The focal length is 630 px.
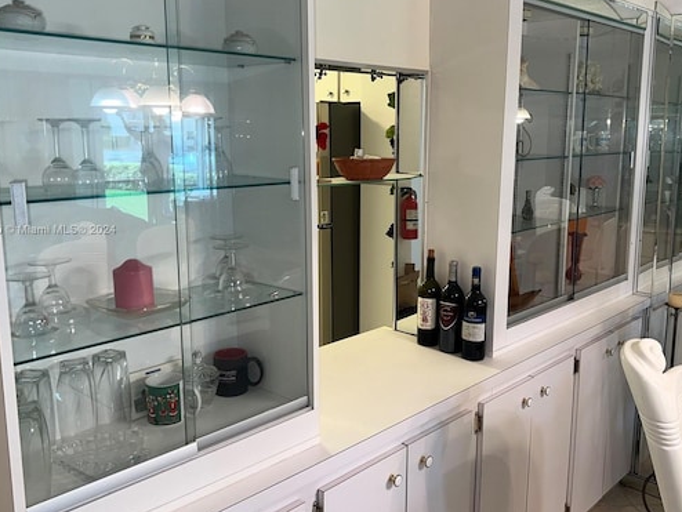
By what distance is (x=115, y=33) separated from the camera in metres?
1.46

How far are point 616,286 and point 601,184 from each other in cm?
48

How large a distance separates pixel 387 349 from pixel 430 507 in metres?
0.57

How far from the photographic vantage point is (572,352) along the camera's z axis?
7.89 feet

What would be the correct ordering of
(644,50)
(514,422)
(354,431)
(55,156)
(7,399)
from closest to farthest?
(7,399)
(55,156)
(354,431)
(514,422)
(644,50)

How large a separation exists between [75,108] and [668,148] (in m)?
2.68

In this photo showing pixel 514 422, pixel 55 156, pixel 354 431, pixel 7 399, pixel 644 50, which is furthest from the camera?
pixel 644 50

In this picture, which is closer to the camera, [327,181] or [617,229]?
[327,181]

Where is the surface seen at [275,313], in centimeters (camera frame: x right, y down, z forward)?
(-17, 15, 171)

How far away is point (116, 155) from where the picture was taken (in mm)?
1469

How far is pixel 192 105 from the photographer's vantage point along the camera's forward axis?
5.17ft

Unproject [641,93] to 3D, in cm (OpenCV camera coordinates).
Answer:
(138, -75, 277)

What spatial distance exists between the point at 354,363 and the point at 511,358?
1.80 ft

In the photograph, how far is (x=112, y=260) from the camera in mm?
1548

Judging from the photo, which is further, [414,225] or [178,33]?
[414,225]

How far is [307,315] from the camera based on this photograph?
5.30 ft

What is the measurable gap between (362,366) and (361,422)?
0.40 metres

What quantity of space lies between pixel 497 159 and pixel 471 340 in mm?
622

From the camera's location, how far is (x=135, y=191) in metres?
1.50

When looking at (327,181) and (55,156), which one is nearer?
(55,156)

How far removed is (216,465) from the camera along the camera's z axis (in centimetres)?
143

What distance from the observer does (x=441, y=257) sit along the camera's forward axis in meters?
2.33

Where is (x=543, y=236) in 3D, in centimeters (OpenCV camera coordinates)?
(85, -8, 259)
